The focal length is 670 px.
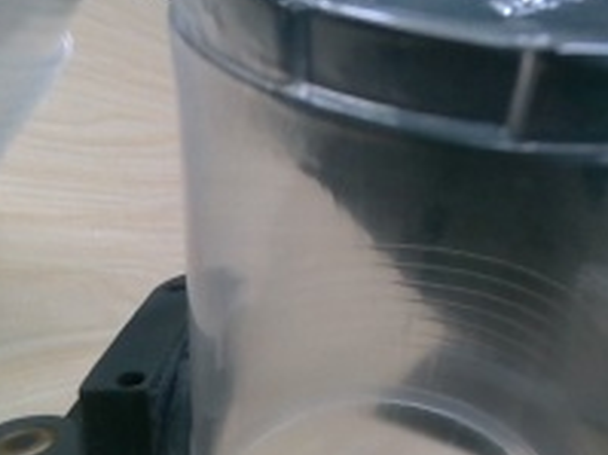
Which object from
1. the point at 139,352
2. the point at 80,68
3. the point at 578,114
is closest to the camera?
the point at 578,114

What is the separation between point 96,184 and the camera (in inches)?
12.93

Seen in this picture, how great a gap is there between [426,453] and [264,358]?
19 millimetres

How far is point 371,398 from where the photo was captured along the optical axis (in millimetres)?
63

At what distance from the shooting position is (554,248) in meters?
0.053

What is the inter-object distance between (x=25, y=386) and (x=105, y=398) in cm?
15.9

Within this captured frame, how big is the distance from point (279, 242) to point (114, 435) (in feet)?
0.099

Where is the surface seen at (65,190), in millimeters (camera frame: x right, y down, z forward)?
(-107, -16, 306)

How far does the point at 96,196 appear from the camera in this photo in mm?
320

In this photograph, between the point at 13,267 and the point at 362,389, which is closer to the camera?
the point at 362,389

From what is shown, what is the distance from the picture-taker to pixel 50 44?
0.173 m

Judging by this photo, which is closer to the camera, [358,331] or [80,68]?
[358,331]

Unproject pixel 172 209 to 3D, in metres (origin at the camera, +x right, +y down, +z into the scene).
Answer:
(-0.070, -0.009, 0.362)

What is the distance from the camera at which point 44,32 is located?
0.550ft

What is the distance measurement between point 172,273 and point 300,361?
259 mm

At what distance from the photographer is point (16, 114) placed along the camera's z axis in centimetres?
18.2

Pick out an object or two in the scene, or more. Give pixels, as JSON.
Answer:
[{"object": "clear plastic cup", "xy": [487, 306]}]

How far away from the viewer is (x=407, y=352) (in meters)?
0.061
